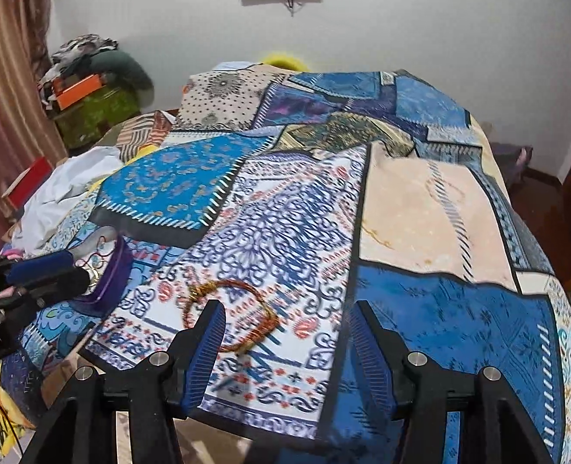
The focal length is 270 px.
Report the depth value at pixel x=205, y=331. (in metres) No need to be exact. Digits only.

0.09

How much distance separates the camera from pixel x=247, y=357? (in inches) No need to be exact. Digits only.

6

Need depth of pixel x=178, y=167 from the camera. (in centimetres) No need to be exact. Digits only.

36

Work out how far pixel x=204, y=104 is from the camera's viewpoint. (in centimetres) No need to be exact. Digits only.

60

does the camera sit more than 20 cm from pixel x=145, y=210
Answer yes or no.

yes

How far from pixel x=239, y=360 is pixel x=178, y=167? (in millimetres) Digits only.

308

